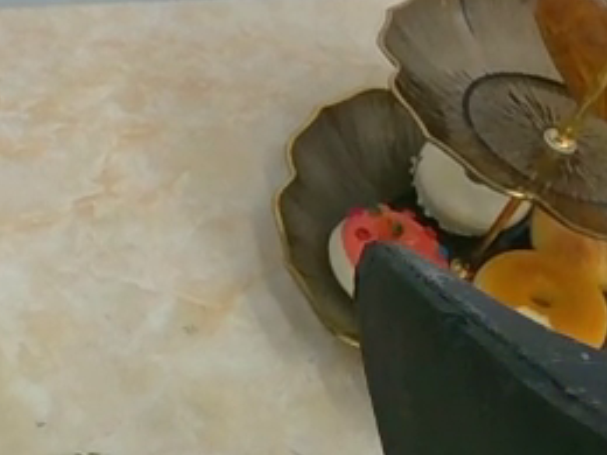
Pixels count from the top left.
(1) i need the depth for point (33, 227)
I need it in metres.
Solution: It's 0.558 m away.
(2) how far point (33, 227) from point (566, 276)
I need it in metres.
Solution: Roughly 0.294 m.
(3) Which sits in front relative to the camera, point (26, 395) or point (566, 276)?
Solution: That's point (26, 395).
(4) How far from the camera would you say point (461, 332) is (metres)?
Solution: I'd estimate 0.119 m.
(5) Point (264, 3) is further than point (180, 220) by how much (metres)?
Solution: Roughly 0.148 m farther from the camera.
(6) depth from camera for point (332, 358)
I need it in metres.
Solution: That's 0.572 m.
